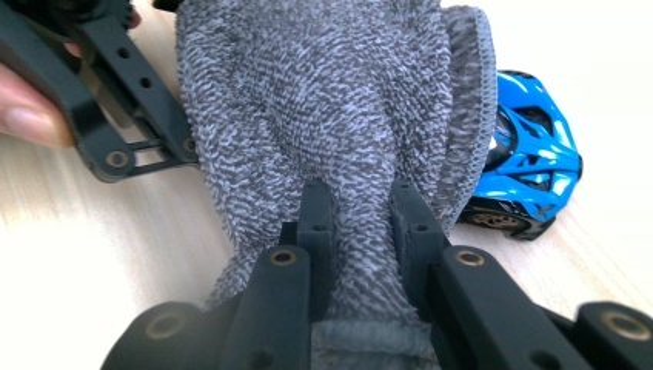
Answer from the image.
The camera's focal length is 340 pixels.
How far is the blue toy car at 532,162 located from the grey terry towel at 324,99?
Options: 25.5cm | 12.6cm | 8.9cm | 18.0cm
8.9cm
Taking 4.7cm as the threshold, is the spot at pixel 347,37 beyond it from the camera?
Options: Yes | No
Yes
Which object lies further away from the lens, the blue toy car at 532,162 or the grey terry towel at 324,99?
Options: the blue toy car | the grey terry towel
the blue toy car
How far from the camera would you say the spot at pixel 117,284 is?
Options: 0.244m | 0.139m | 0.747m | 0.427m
0.139m
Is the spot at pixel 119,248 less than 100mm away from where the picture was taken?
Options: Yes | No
No
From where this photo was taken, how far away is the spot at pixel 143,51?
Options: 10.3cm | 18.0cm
18.0cm
